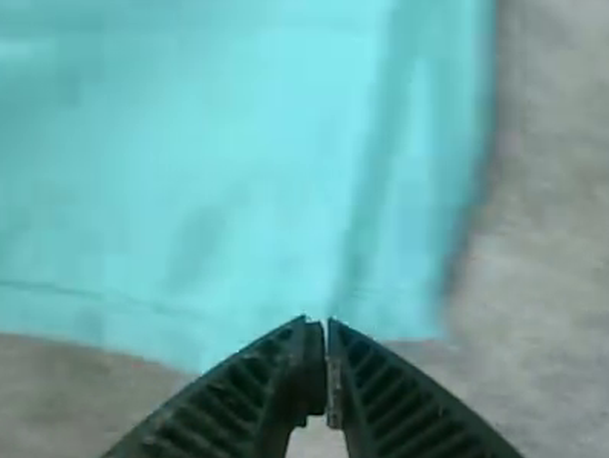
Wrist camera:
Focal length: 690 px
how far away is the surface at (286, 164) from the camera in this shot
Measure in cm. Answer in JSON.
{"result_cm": 15.9}
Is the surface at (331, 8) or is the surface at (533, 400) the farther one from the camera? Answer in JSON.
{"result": "surface at (533, 400)"}
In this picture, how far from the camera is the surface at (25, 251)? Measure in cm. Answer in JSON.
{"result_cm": 17.4}
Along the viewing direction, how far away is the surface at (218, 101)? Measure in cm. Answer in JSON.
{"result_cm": 15.7}
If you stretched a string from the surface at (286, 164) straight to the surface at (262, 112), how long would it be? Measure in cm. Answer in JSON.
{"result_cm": 1.3}
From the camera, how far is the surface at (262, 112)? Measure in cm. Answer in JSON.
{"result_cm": 15.7}
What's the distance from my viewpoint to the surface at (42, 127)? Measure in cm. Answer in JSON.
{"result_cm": 16.3}
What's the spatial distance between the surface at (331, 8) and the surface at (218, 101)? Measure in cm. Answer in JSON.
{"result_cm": 3.2}
